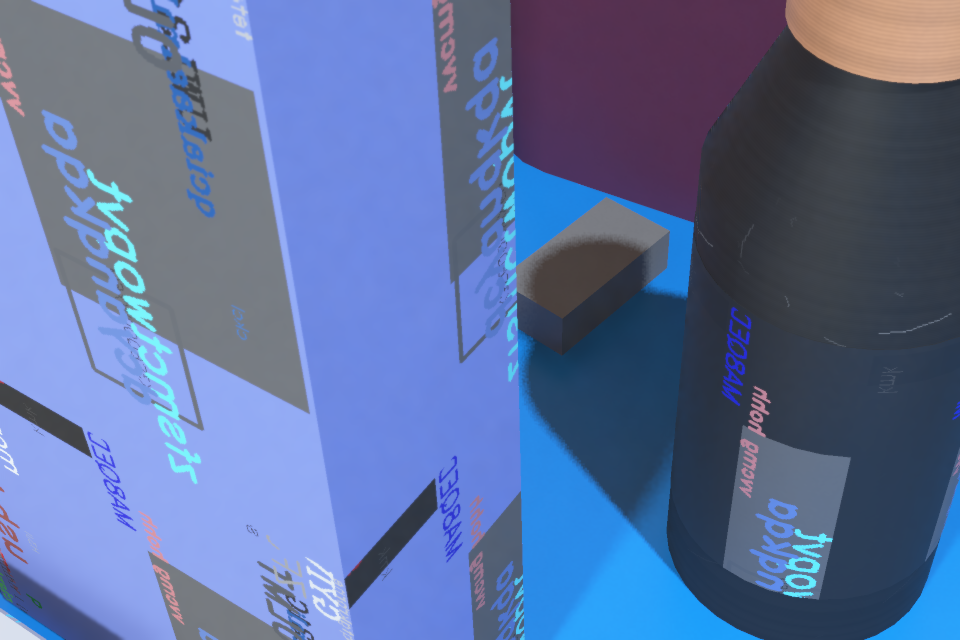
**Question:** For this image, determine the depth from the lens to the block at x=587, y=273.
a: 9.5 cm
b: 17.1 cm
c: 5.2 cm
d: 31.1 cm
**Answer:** d: 31.1 cm

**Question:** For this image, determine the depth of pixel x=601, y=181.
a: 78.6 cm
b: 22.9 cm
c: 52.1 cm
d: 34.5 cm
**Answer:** d: 34.5 cm

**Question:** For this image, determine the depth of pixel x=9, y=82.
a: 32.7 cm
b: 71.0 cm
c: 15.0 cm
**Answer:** c: 15.0 cm

